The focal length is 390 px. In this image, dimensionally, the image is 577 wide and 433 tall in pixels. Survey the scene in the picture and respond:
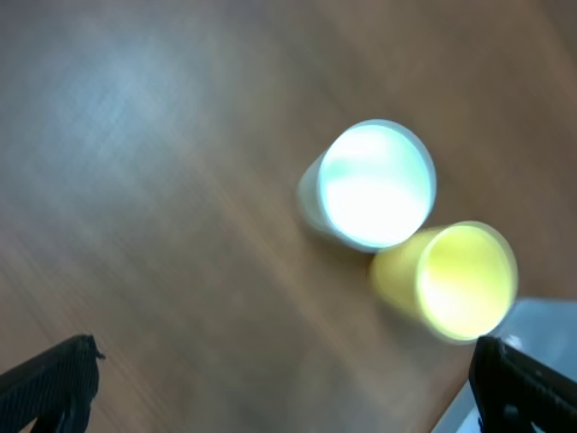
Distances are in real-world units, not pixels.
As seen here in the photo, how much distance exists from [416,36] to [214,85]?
0.19 meters

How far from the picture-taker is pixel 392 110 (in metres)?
0.35

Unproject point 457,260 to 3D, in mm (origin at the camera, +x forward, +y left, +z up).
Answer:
(301, -130, -34)

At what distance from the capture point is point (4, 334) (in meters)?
0.26

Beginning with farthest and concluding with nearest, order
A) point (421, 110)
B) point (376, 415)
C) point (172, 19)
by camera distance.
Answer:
point (421, 110) > point (376, 415) > point (172, 19)

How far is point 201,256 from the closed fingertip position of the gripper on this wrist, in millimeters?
209

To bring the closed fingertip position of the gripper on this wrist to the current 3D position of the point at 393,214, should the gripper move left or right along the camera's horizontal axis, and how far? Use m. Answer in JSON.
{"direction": "right", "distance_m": 0.072}

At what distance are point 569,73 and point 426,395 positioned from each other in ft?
1.18

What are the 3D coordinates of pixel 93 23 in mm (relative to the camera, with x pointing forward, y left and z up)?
(280, 142, 140)

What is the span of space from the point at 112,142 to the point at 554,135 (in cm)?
41.9

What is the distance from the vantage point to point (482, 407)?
0.09 m

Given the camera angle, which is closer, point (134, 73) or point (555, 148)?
point (134, 73)

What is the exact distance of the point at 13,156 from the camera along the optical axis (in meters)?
0.26

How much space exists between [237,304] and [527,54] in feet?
1.23

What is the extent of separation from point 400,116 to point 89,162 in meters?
0.26

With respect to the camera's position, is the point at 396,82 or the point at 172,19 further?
the point at 396,82

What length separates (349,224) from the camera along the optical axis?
24.2cm

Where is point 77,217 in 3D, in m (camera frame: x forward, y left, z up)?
(0.271, 0.148, 0.000)

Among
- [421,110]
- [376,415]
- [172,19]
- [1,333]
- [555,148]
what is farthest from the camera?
[555,148]

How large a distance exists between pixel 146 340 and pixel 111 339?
2.4 centimetres

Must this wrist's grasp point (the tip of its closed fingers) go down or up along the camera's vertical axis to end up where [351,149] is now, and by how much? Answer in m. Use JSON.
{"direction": "up", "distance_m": 0.078}

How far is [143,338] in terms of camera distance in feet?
0.92

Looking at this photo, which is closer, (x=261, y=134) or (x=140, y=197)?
(x=140, y=197)

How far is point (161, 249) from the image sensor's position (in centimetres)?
28.6

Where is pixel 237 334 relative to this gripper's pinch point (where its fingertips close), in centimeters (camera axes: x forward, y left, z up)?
(20.3, 3.8, -5.7)

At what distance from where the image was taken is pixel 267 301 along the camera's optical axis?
0.31 metres

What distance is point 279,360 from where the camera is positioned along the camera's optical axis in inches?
12.07
